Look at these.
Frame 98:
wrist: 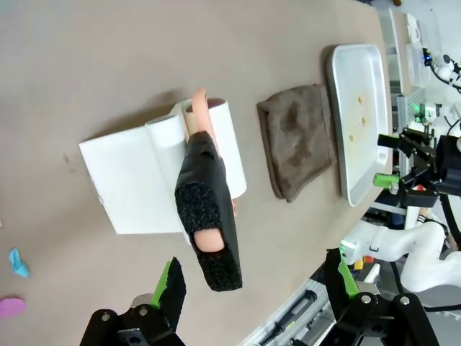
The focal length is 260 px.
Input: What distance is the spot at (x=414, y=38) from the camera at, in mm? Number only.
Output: 1468
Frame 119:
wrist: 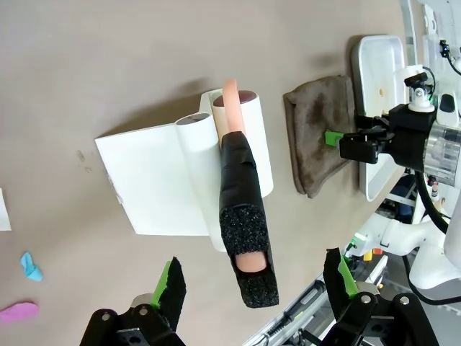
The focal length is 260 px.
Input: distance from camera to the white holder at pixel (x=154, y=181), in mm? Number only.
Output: 205
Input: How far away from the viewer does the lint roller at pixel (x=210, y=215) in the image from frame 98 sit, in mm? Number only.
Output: 133
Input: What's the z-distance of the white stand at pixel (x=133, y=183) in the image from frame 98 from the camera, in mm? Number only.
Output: 219
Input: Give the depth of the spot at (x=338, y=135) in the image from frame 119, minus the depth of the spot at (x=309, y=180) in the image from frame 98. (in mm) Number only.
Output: -66
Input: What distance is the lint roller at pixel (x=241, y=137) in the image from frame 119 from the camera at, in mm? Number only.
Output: 173
